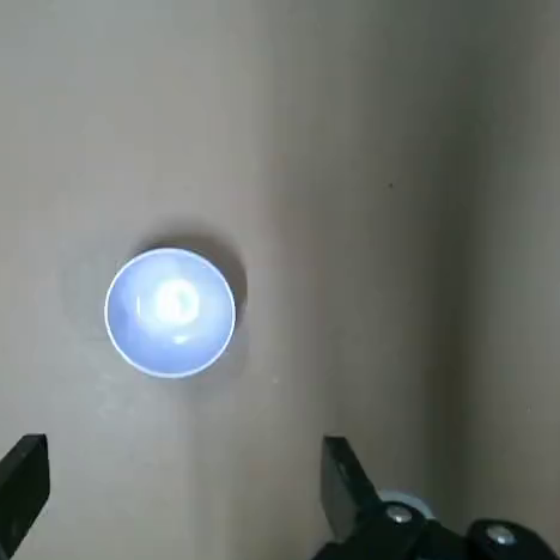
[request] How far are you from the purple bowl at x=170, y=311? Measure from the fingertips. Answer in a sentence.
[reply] The fingertips are 37 cm from the purple bowl.
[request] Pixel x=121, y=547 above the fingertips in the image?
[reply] No.
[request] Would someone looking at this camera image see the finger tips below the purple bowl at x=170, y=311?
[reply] Yes.
